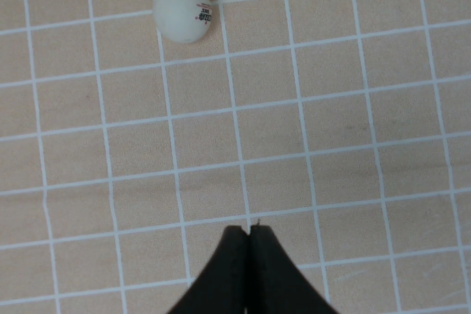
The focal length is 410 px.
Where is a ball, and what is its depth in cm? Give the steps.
Location: (181, 10)
Edges: (152, 13), (211, 13)
Size in pixels = 211 - 152 = 59 px
Real size ≈ 3.9 cm
Depth = focal length * real size / size in pixels = 410 * 3.9 / 59 = 27.1 cm
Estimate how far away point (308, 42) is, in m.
0.30
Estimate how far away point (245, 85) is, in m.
0.30
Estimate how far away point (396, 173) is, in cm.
29.3
